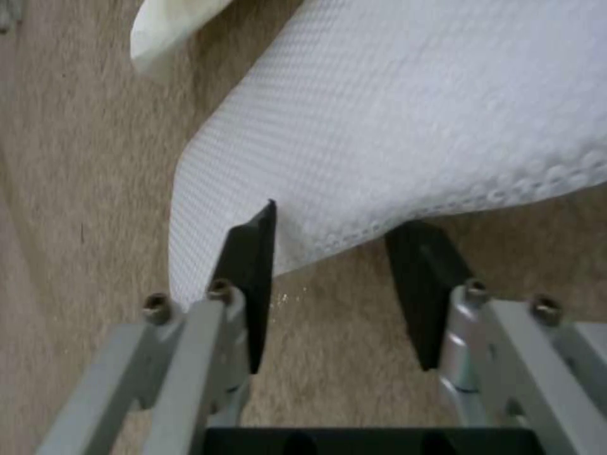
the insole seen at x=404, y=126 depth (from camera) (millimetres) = 107
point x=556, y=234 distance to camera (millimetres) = 99
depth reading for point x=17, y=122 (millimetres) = 393
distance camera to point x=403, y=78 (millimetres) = 107
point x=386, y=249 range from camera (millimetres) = 123
